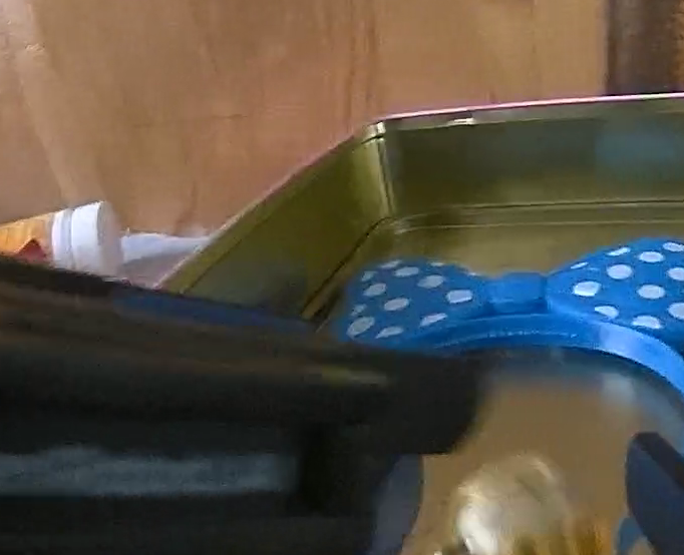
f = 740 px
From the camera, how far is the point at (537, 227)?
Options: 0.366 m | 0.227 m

0.366 m

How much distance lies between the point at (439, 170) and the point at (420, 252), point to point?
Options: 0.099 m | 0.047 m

0.047 m

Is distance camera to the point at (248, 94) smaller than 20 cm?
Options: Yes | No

No

